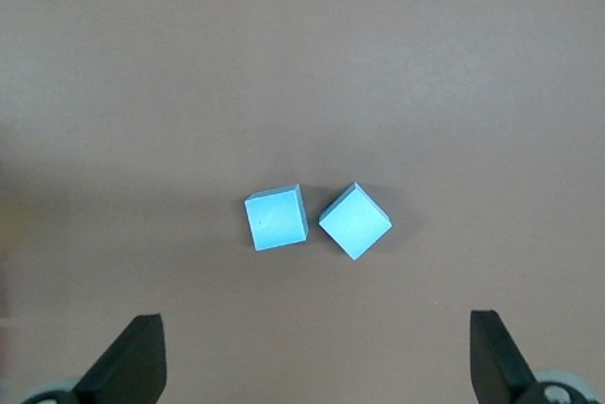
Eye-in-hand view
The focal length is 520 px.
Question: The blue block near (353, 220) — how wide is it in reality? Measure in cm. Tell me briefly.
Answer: Roughly 6.5 centimetres.

